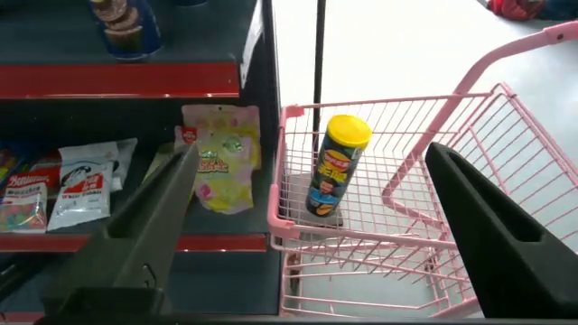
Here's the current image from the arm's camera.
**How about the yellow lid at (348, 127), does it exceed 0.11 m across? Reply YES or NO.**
NO.

